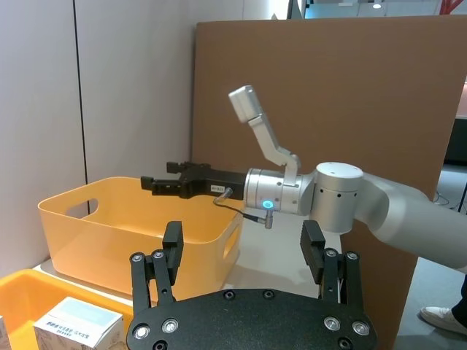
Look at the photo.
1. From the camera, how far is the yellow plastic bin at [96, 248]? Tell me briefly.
Around 403 millimetres.
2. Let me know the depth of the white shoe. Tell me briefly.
1365 millimetres, roughly.
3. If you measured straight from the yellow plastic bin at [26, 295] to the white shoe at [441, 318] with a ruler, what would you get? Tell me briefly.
They're about 1702 millimetres apart.
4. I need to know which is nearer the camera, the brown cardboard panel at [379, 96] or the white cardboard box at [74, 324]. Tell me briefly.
Closer: the white cardboard box
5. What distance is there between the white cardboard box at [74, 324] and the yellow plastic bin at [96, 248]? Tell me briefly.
Just about 179 millimetres.
